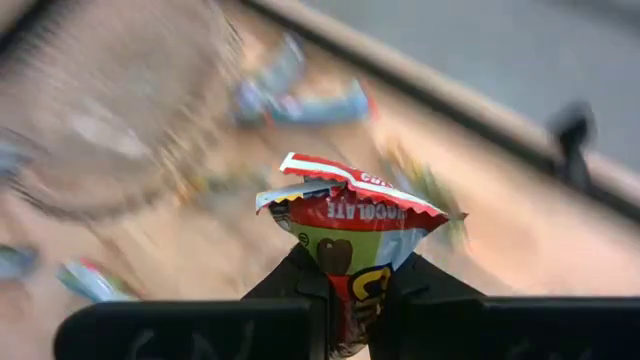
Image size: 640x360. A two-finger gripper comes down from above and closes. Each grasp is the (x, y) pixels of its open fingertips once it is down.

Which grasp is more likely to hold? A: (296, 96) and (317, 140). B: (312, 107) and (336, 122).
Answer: A

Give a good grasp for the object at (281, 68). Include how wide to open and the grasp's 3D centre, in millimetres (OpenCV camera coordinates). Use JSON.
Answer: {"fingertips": [[286, 139], [297, 93]], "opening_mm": 59, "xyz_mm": [-30, -72, 383]}

